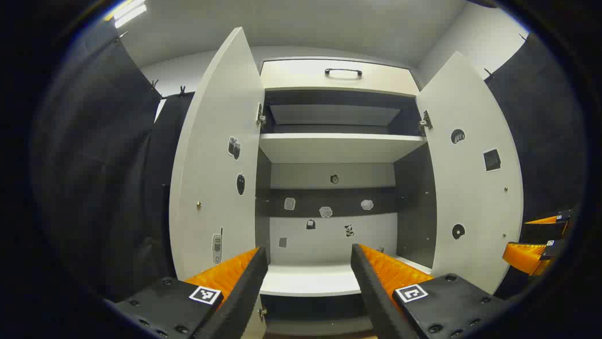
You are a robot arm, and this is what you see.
Is the distance from the camera to pixel column 368, row 119 smaller than the distance from the camera to pixel column 384, row 70? Answer in JSON.
Answer:
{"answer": false}
Is the distance from the camera to pixel column 347, row 221 smaller than the distance from the camera to pixel column 427, row 229? Answer in JSON.
Answer:
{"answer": false}
Is the distance from the camera to pixel column 416, row 272 smaller than the distance from the camera to pixel column 236, row 156? Answer in JSON.
Answer:
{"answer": true}
Straight-line distance, pixel column 416, row 272 to pixel column 427, row 229, in inches? A rough figure will do. Answer in JSON.
Answer:
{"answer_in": 17}
how far away is pixel column 243, row 67 from the camera in this shot
Report lengths in inches. A rough figure will do. Answer in JSON.
Answer:
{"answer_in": 12}
Measure how far pixel column 368, row 119 and pixel column 347, row 221 are from each other. Report lengths in inches. A rough figure will do. Answer in JSON.
Answer:
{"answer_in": 18}
